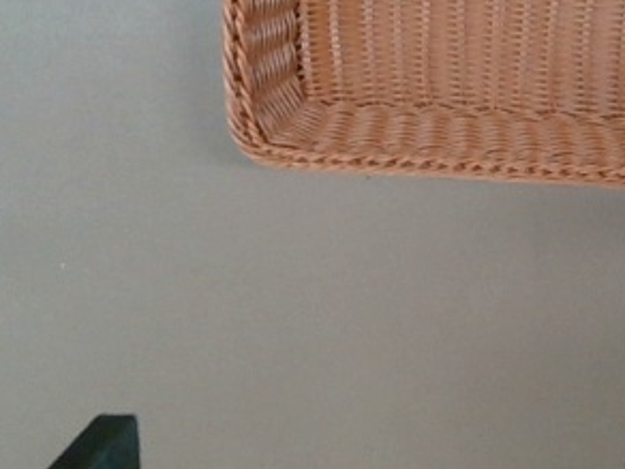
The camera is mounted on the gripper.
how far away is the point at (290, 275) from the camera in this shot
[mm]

about 621mm

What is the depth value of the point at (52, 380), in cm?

about 67.6cm

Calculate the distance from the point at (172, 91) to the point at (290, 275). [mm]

about 156mm

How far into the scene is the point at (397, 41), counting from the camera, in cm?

about 55.6cm

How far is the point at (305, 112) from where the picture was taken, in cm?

about 57.0cm

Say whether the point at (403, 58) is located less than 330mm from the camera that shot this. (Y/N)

N

